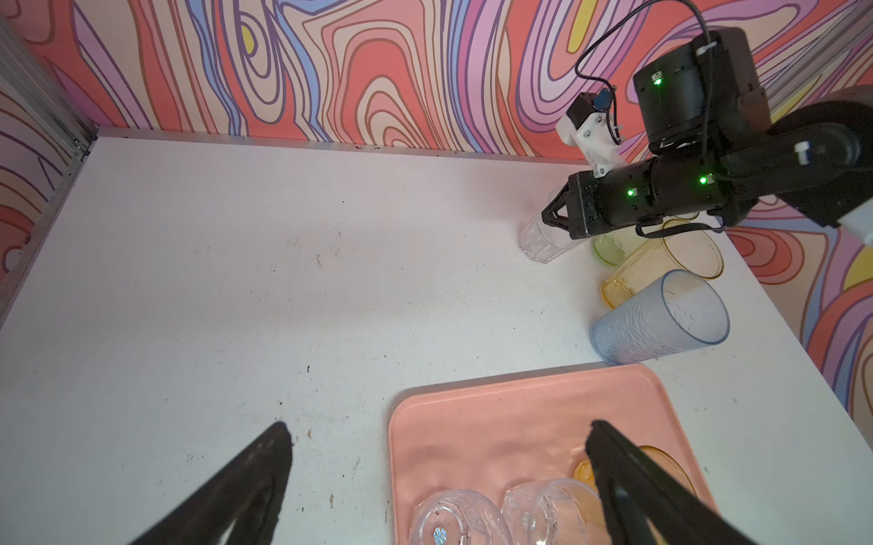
Prompt: To get to the salmon-pink tray seen at [489, 438], what vertical direction in the photo does the ribbed blue-grey plastic tumbler need to move in?
Response: down

Prompt: Which direction must the ribbed blue-grey plastic tumbler be moved, horizontally, to be centred in the photograph?
Response: left

Prompt: Quick check: is the ribbed blue-grey plastic tumbler less than 60 millimeters wide? (yes/no)
Response: no

Prompt: Toward which side of the frame must the salmon-pink tray seen at [489, 438] be moved to get to the ribbed blue-grey plastic tumbler? Say left or right.
Response: right

